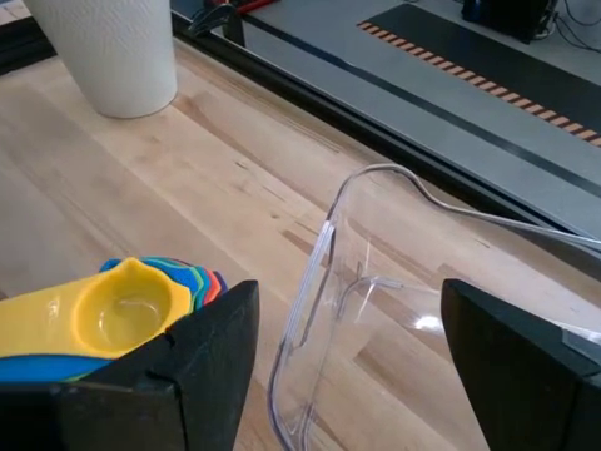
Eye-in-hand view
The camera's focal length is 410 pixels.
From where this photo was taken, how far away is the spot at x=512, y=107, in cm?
Close to 192.8cm.
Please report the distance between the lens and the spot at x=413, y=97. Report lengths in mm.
I'd estimate 1973mm.
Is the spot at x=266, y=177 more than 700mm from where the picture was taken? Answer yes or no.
no
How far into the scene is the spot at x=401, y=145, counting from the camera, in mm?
Roughly 393mm from the viewpoint.
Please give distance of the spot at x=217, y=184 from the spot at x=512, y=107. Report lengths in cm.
Somewhere around 198.1cm.
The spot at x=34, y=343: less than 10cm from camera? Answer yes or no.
no
